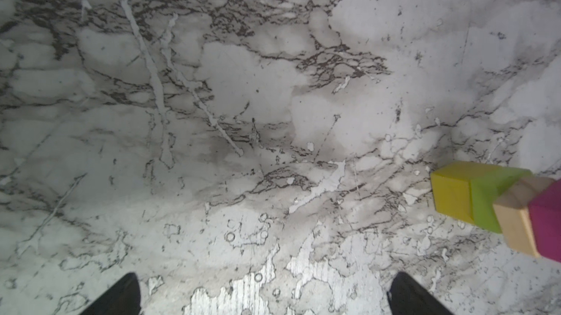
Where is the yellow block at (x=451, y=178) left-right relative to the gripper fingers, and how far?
right by 129 millimetres
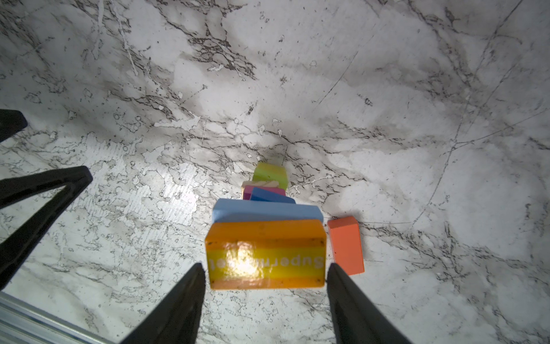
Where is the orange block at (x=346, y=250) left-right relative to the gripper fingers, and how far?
right by 89 millimetres
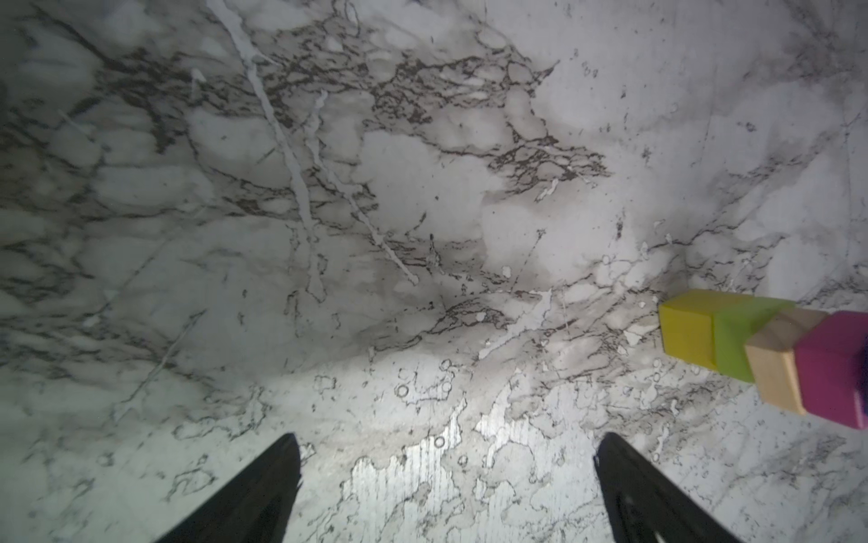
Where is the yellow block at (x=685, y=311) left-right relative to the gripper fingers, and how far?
right by 129 millimetres
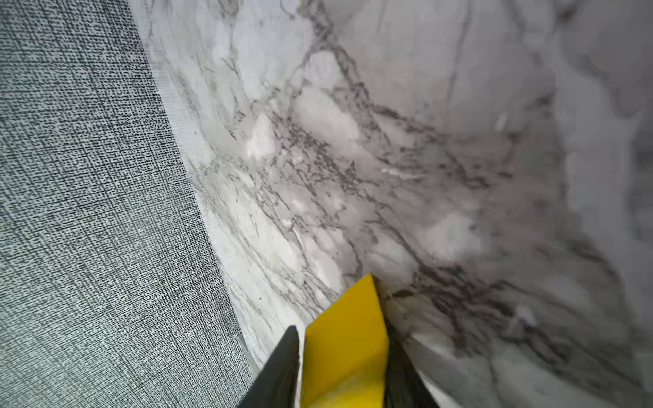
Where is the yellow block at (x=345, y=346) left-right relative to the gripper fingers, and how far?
right by 4 millimetres
